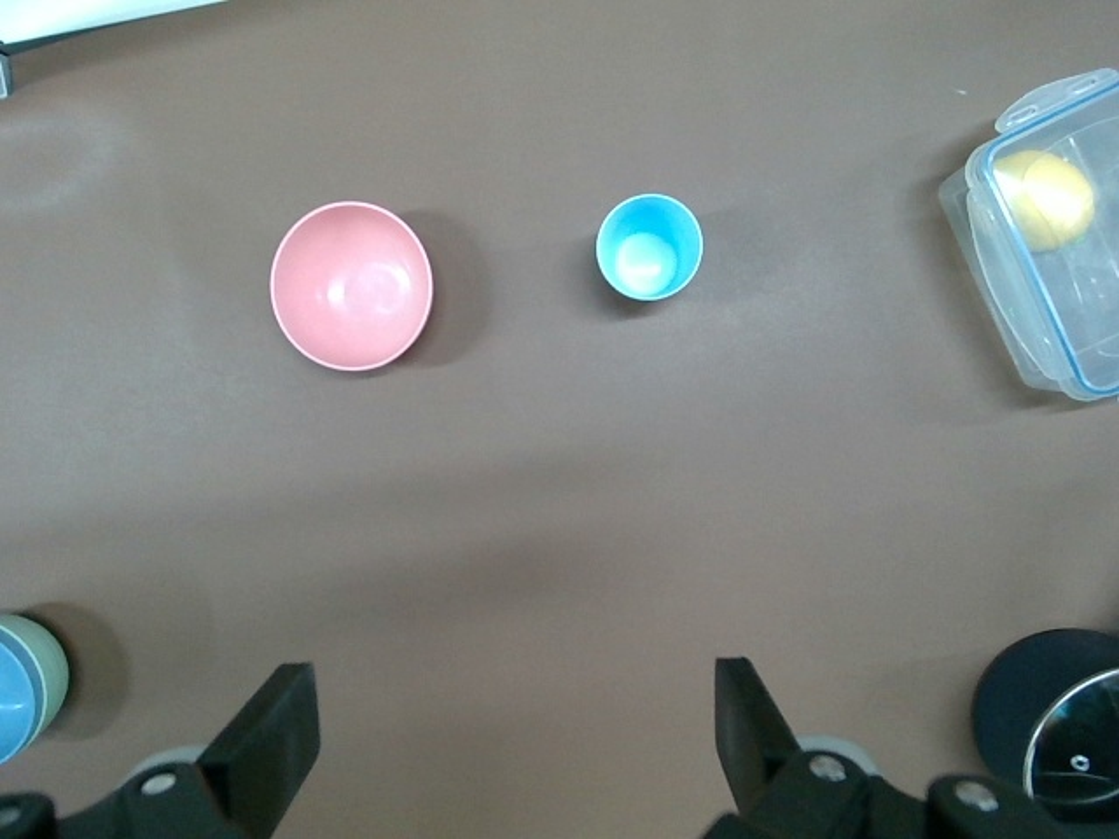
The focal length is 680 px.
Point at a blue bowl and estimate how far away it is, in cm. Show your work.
Pixel: (651, 236)
Edges: (649, 194), (649, 299)
Span in the image = 299 - 194 = 105 px
Physical span ≈ 8.6 cm
Distance = focal length · physical span / span in the image = 680 · 8.6 / 105 = 55.7 cm
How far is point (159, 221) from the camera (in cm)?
60.6
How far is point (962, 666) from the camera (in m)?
0.570
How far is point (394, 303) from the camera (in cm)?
58.0
